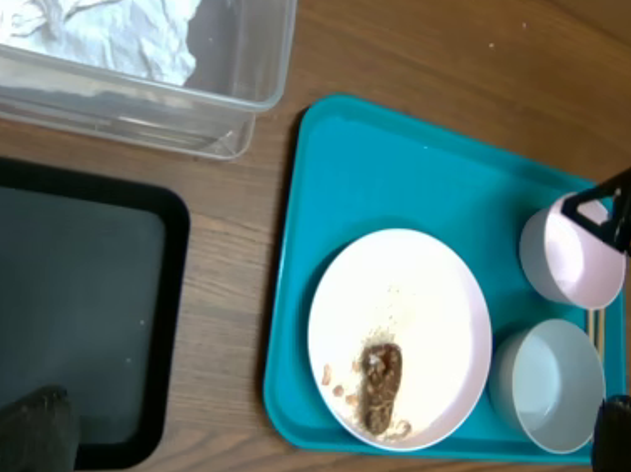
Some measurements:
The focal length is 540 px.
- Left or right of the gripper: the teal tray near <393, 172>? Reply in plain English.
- For the teal tray near <393, 172>, it's right.
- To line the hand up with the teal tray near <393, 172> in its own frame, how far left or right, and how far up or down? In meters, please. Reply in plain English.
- It's 0.053 m to the right and 0.113 m down in the gripper's frame.
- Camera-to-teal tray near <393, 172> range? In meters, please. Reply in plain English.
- I'd estimate 0.519 m.
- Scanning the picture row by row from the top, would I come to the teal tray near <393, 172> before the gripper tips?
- Yes.
